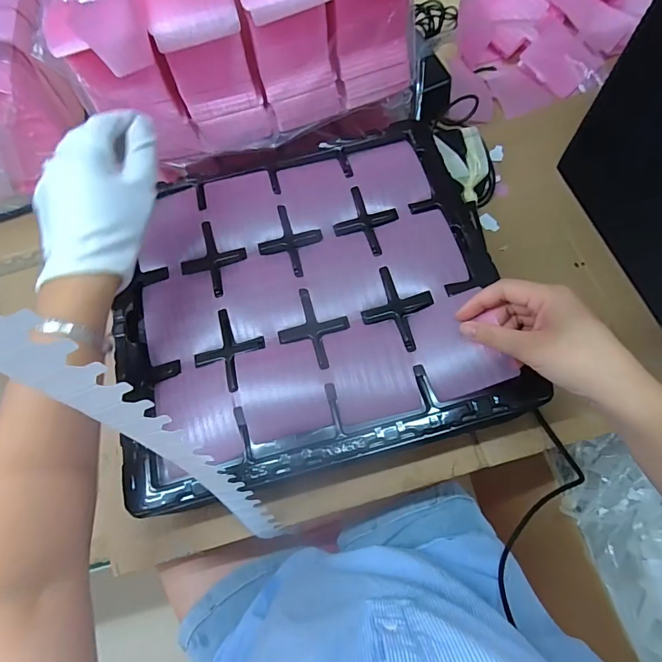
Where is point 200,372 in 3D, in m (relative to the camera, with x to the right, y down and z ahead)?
(-0.120, 0.038, 0.377)

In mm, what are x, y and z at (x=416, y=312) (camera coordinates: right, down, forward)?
(81, -18, 389)

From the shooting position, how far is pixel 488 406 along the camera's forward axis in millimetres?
352

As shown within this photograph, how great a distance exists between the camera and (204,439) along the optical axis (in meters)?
0.35

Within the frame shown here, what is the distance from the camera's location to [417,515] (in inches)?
20.08

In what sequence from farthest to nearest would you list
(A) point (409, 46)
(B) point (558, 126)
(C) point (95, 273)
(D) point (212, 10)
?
(B) point (558, 126) > (A) point (409, 46) > (D) point (212, 10) > (C) point (95, 273)

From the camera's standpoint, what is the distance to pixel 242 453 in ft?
1.15

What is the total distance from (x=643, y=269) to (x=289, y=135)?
42.5cm

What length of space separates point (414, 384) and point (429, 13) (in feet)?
1.94

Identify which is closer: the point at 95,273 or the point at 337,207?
the point at 95,273

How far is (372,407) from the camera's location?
1.178ft

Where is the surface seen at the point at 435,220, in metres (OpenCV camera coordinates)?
(0.107, -0.114, 0.420)

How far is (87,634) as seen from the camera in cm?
26.9

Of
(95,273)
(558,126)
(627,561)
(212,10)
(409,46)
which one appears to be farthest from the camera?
(627,561)

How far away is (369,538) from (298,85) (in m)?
0.54

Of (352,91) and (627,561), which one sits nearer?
(352,91)

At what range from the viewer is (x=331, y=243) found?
1.402 feet

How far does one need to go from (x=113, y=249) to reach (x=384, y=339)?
0.24 metres

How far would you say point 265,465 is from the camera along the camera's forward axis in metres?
0.34

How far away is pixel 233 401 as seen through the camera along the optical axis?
35.6 centimetres

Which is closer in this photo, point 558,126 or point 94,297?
point 94,297

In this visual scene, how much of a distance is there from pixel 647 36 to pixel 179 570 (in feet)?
2.54

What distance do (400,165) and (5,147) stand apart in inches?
18.04
